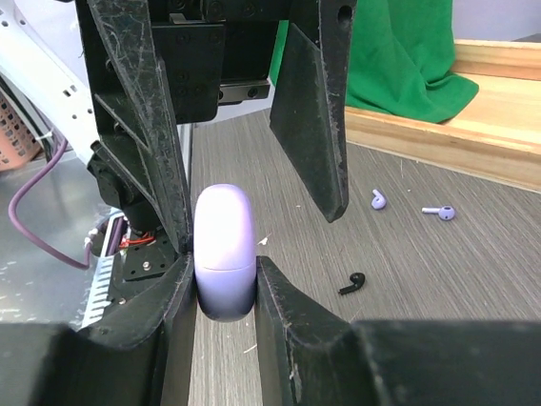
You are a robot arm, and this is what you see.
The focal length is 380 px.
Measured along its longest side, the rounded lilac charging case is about 46 millimetres.
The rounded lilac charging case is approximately 19 millimetres in width.
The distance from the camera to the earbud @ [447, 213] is 404 millimetres.
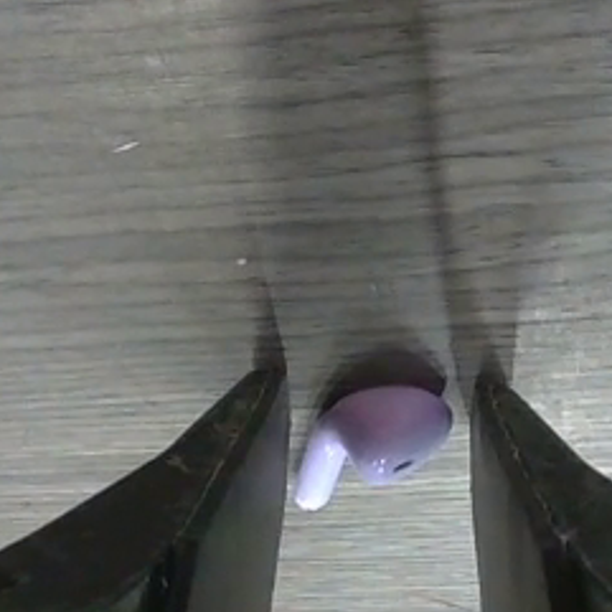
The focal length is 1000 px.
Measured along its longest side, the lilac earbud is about 25 millimetres.
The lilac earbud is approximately 14 millimetres in width.
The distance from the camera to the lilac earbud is 145 millimetres.
